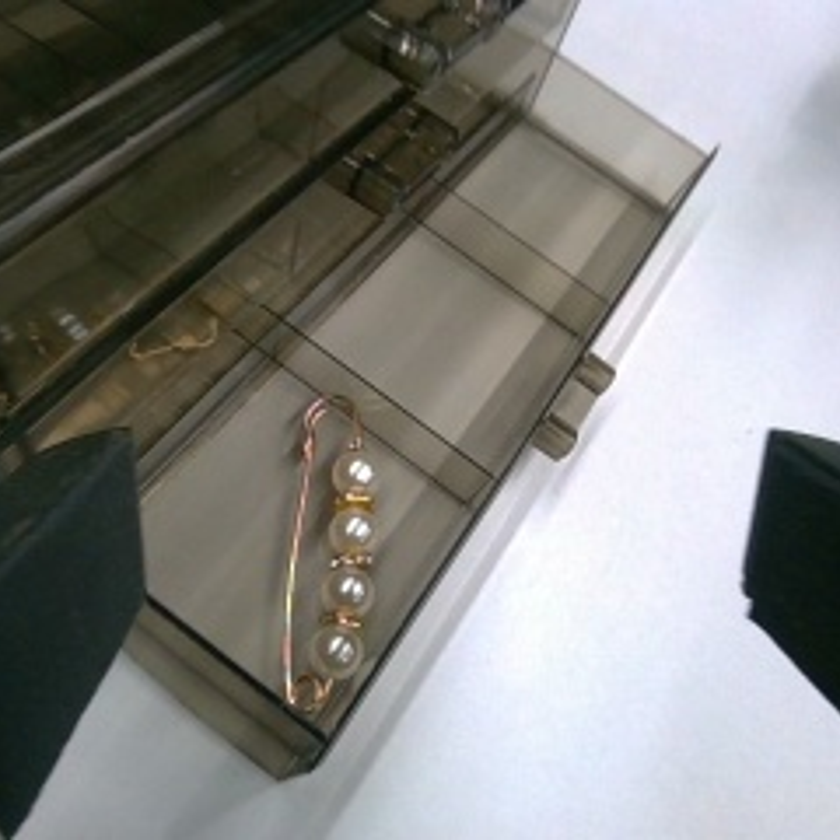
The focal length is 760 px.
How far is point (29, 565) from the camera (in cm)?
6.7
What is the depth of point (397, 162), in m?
0.175
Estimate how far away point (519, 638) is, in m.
0.187
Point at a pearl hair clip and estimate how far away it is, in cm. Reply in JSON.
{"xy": [334, 652], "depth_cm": 17.1}
